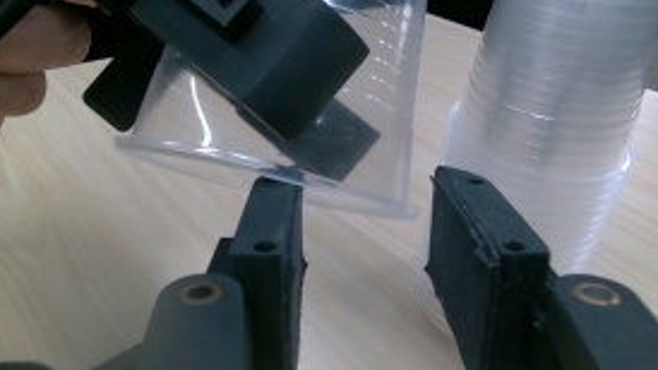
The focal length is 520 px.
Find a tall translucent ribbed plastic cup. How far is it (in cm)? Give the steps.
Pixel: (546, 114)
Edge pixels: (482, 37), (644, 85)
Size in the image = √((644 - 482)² + (85 - 37)²) = 169 px
Real size ≈ 5.5 cm
Depth = focal length × real size / size in the image = 520 × 5.5 / 169 = 16.9 cm
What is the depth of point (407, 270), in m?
0.271
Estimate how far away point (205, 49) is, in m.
0.093
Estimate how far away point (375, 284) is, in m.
0.261
